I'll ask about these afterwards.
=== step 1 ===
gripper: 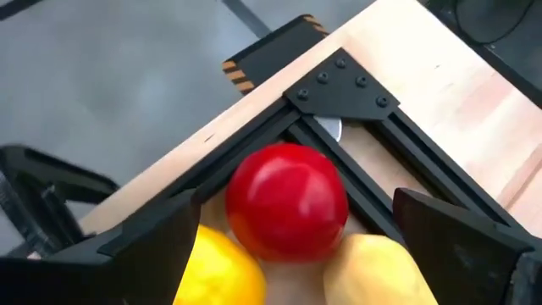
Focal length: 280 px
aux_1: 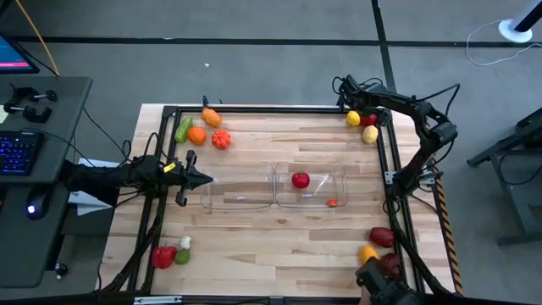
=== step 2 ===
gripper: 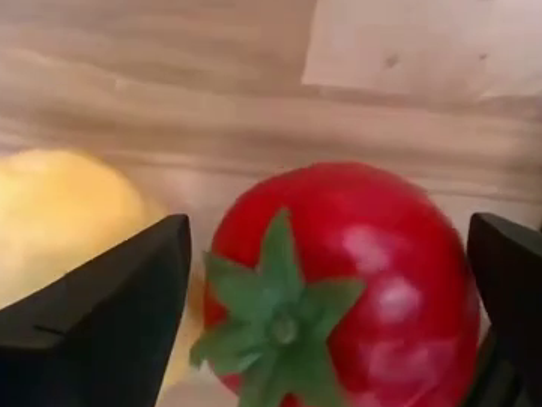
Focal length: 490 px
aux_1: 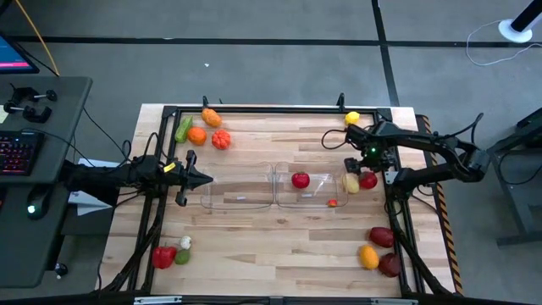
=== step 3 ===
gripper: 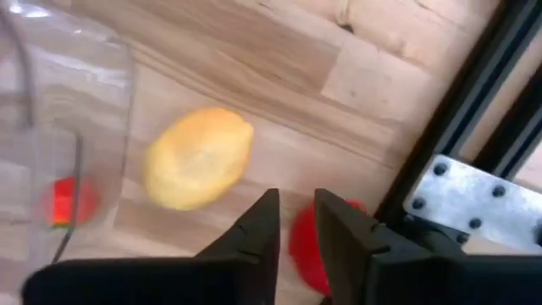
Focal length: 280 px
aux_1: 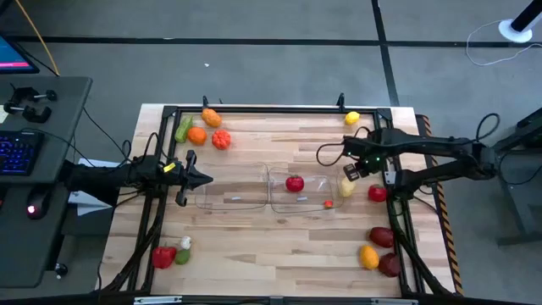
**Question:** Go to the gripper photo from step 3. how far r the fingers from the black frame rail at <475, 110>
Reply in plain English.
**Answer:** Measured at the fingertips, my distance to the black frame rail at <475, 110> is 0.160 m.

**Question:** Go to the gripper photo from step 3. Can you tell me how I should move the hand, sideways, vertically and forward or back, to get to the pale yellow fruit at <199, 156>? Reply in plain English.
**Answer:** To bring the fingertips to the pale yellow fruit at <199, 156>, the gripper must move 0.053 m left, 0.000 m up and 0.047 m forward.

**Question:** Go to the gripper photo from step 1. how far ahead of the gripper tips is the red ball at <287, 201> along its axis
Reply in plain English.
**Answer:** Depth-wise, along the approach, the red ball at <287, 201> lies in front of the fingers by 0.026 m.

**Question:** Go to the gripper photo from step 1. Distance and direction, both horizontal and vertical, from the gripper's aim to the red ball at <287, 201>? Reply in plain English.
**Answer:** You point straight at the red ball at <287, 201> after moving 0.005 m left and 0.016 m down.

